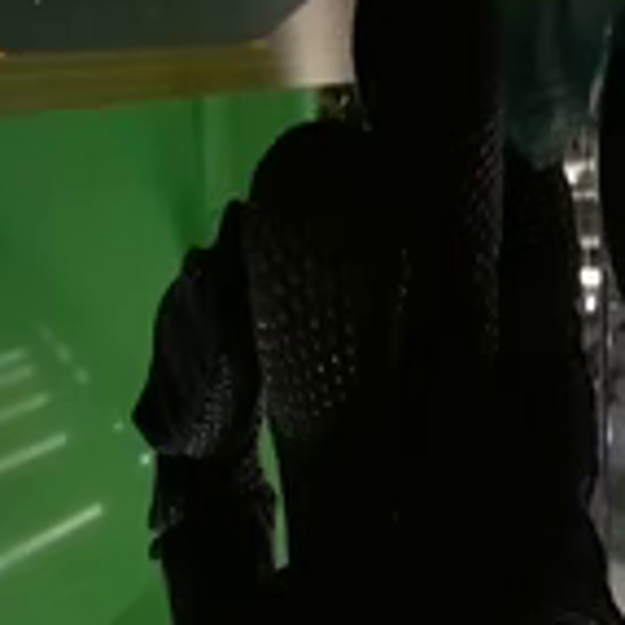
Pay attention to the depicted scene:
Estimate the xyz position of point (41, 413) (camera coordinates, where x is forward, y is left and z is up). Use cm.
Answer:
(113.7, 56.7, -12.0)

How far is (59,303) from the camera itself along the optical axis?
45.20 inches

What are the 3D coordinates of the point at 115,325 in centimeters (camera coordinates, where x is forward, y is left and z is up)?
(122.2, 44.9, -1.7)

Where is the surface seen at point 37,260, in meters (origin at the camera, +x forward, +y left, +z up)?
(1.122, 0.568, 0.062)

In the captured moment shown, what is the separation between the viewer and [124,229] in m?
1.23

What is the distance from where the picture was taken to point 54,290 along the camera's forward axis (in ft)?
3.75

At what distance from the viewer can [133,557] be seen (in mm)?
1268

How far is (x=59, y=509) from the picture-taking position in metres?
1.17

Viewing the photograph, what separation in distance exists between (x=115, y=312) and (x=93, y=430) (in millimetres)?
157

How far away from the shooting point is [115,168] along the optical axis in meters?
1.21

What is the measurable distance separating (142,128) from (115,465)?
452 millimetres

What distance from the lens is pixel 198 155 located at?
133.8 cm

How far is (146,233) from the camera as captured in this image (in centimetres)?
126.0

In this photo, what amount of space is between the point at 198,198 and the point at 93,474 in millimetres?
446

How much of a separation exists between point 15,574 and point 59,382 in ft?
0.77

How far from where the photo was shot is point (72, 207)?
1.16 meters
